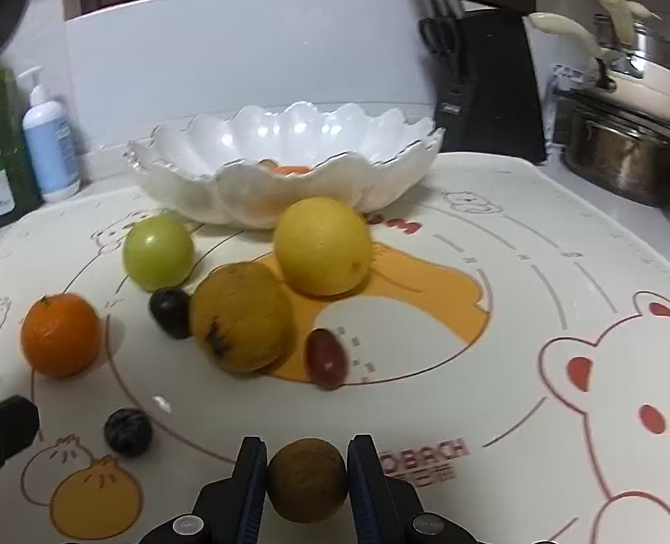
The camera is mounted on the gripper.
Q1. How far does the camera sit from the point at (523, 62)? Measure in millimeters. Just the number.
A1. 458

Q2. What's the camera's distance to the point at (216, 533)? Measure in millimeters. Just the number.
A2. 66

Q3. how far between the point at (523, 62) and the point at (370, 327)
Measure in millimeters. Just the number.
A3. 469

